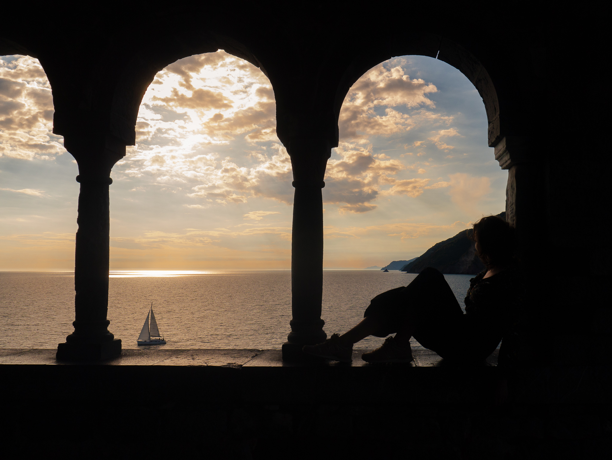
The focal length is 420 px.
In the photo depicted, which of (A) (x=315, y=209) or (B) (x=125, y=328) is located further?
(B) (x=125, y=328)

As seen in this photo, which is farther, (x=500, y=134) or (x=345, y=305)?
(x=345, y=305)

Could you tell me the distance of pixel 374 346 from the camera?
3438 centimetres

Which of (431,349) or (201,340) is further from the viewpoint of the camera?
(201,340)

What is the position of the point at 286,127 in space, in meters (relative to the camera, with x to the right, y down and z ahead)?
(-0.18, -0.92, 3.74)

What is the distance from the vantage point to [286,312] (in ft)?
168

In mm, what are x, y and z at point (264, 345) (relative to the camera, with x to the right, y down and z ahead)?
(-3025, 8504, 30750)

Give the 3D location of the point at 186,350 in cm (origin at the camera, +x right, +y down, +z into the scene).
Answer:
(-109, 110, 382)

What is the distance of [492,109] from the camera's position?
12.4 feet

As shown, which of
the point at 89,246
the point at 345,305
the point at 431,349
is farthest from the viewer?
the point at 345,305

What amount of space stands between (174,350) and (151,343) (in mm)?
19038

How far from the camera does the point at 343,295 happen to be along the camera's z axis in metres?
73.7

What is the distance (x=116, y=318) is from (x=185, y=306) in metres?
15.0

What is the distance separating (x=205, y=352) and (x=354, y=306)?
175ft

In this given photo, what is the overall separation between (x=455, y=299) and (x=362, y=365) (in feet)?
2.85

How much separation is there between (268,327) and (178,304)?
30.9 metres

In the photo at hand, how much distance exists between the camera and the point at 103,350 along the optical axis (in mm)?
3613

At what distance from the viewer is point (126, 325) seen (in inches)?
1702

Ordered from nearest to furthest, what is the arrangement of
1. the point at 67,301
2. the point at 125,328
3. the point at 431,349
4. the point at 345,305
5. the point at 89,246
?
the point at 431,349 < the point at 89,246 < the point at 125,328 < the point at 345,305 < the point at 67,301

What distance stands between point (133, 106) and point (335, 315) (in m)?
43.4

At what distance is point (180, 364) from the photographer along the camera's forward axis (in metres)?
3.25

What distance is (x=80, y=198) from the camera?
12.6ft

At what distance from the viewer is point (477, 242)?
3.07m
